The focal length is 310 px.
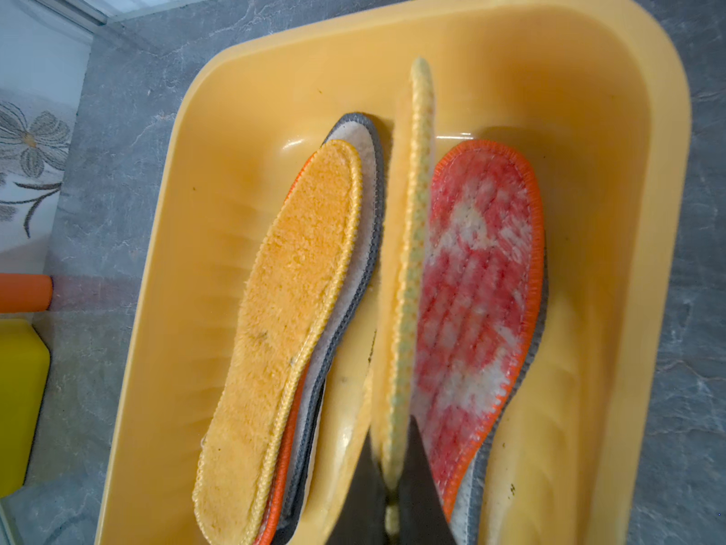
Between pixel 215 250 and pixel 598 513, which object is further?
pixel 215 250

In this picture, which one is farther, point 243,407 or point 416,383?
point 243,407

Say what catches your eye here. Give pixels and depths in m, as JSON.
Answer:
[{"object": "red-speckled insole", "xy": [478, 292], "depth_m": 0.141}]

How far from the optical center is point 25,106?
0.53 metres

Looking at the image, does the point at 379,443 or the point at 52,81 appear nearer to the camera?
the point at 379,443

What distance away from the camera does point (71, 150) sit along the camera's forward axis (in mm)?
524

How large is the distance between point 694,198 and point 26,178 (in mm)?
824

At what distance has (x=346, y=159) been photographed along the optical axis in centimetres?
17.1

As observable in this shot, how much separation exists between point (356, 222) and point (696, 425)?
0.543ft

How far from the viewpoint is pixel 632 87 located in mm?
79

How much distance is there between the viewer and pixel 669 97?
0.231ft

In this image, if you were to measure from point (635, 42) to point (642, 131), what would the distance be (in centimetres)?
2.2

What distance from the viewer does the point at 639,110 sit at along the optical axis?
0.08 metres

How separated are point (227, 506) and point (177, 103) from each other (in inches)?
14.64

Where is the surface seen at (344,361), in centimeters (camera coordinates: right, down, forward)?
(-1.1, 5.3, 20.1)

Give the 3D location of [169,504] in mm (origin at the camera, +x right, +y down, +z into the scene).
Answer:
(-137, 155, 237)

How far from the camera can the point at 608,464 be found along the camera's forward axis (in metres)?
0.07

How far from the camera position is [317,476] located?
0.671 ft
